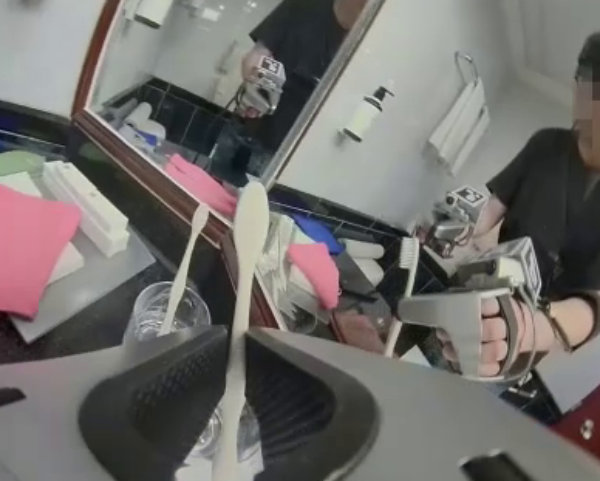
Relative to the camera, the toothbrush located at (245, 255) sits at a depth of 10.2 centimeters.
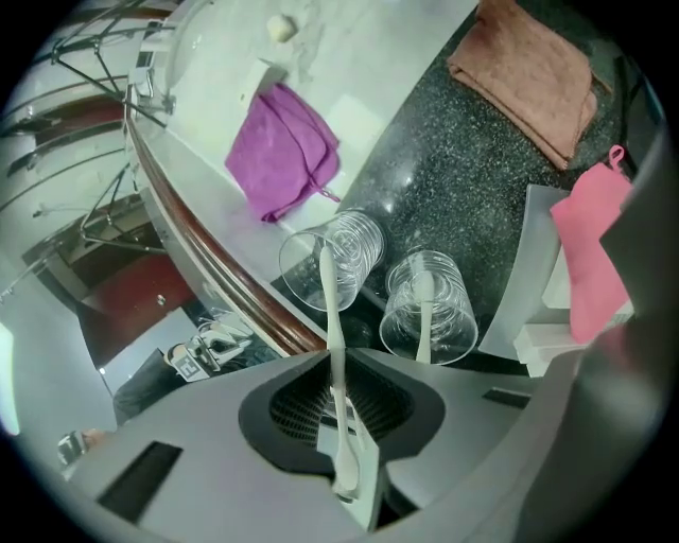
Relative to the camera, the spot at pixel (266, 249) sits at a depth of 20.1 centimeters.
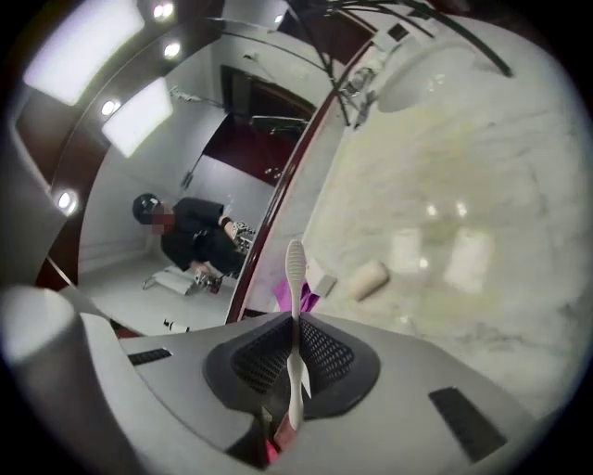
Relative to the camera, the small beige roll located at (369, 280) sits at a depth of 15.0 centimeters.
